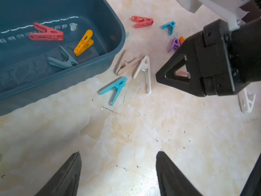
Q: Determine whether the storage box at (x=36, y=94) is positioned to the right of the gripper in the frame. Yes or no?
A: No
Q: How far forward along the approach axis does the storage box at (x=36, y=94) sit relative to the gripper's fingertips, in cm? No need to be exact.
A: Estimated 8 cm.
